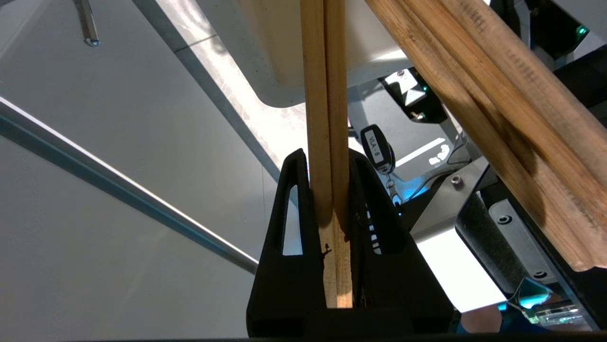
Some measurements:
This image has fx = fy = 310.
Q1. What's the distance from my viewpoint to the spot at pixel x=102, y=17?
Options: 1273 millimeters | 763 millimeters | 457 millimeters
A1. 457 millimeters

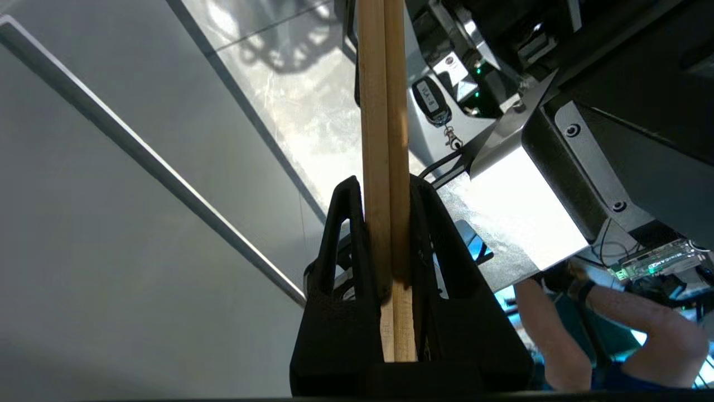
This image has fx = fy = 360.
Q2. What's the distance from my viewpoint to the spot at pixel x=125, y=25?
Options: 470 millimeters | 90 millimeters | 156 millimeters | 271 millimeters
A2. 470 millimeters

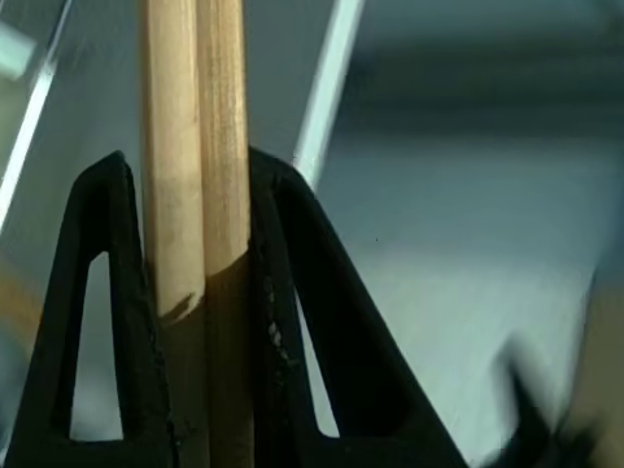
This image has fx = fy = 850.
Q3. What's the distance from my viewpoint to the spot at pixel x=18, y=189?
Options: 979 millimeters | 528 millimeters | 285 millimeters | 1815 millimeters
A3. 528 millimeters

